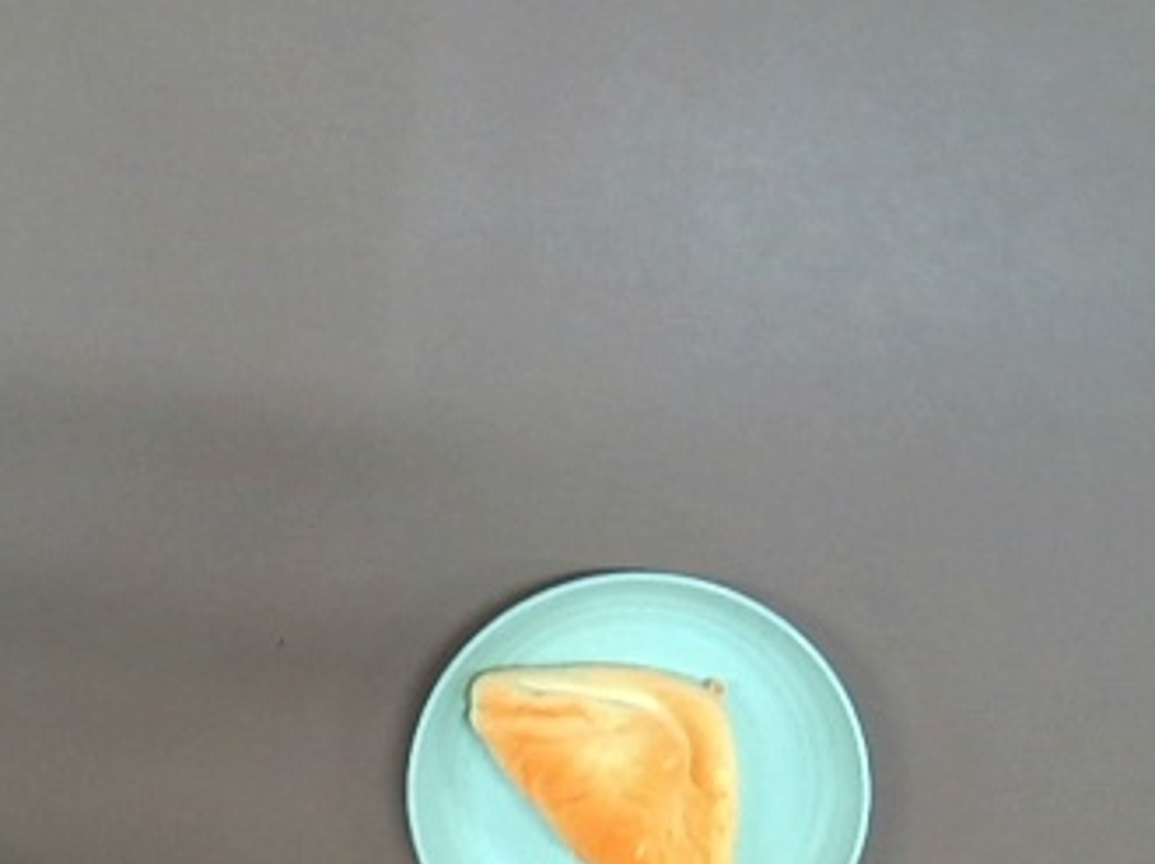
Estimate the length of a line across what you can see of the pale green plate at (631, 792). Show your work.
Real size ≈ 20.4 cm
Edge pixels: (407, 792), (869, 792)
Apparent size = 869 - 407 = 462 px
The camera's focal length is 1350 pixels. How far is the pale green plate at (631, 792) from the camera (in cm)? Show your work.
Depth = focal length · real size / apparent size = 1350 · 20.4 / 462 = 59.6 cm
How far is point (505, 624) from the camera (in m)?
0.588
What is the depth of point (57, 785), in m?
0.624
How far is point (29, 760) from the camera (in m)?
0.623
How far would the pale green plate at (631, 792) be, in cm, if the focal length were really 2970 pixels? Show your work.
Depth = focal length · real size / apparent size = 2970 · 20.4 / 462 = 131.1 cm
